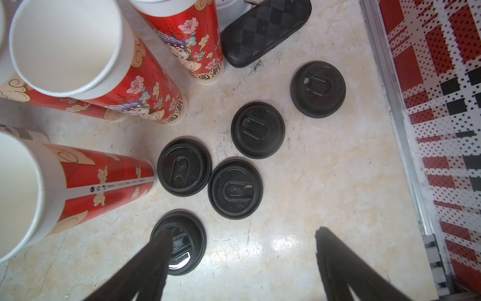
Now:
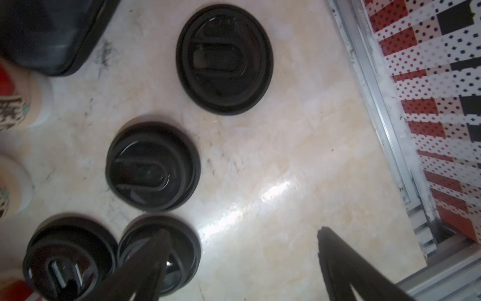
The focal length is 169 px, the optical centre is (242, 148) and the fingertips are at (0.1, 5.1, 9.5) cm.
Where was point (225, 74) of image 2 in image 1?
[317, 92]
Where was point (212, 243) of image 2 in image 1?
[271, 195]
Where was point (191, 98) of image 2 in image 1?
[292, 100]
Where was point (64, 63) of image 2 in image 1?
[242, 61]
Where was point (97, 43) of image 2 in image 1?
[256, 59]
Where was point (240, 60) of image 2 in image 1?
[328, 89]
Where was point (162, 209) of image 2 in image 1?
[249, 157]
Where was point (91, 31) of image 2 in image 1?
[260, 53]
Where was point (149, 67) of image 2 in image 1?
[276, 78]
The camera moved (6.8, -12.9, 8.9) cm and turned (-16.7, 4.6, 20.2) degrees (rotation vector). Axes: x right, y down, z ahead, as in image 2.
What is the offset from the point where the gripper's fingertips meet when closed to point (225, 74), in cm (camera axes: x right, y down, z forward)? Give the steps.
Same point in image 1: (317, 92)
Lens distortion: small
With the camera's turn undone = (317, 92) rotated by (16.7, -4.6, -20.2) degrees = (277, 8)
Shift in y = 8 - 74 = -66 px
Pixels from centre = 8 - 148 = -140 px
Depth = (focal length * move down - pixels from centre * move ahead) / shift = (169 * (-12.9) - (-140) * 8.9) / (-66) = (-2180.1 - (-1246)) / (-66) = -934.1 / (-66) = 14.2 cm
Right of the camera: about -1.4 cm
Down from the camera: about -5.7 cm
Offset = (right, down, depth) - fingertips = (-1.4, -5.7, 14.2) - (0.1, 5.1, 9.5) = (-1.5, -10.8, 4.7) cm
If I closed now, would that point be between the fingertips? no
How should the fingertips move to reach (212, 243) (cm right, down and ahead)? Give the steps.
Same point in image 1: (271, 195)
Lens distortion: small
With the camera's turn undone = (271, 195) rotated by (16.7, -4.6, -20.2) degrees = (262, 135)
Shift in y = 135 - 243 = -108 px
Pixels from centre = 135 - 148 = -13 px
Depth = (focal length * move down - pixels from centre * move ahead) / shift = (169 * (-12.9) - (-13) * 8.9) / (-108) = (-2180.1 - (-115.7)) / (-108) = -2064.4 / (-108) = 19.1 cm
Right of the camera: about -3.4 cm
Down from the camera: about 10.1 cm
Offset = (right, down, depth) - fingertips = (-3.4, 10.1, 19.1) - (0.1, 5.1, 9.5) = (-3.5, 5.0, 9.6) cm
If I closed now, would that point be between the fingertips? no
